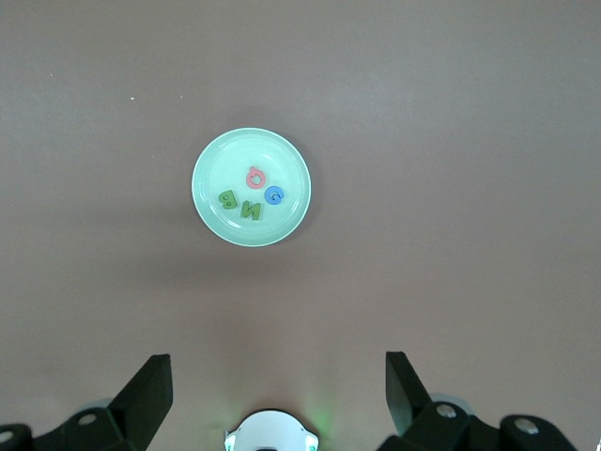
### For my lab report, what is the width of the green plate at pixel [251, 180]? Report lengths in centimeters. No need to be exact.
20 cm

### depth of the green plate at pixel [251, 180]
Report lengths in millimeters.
622 mm

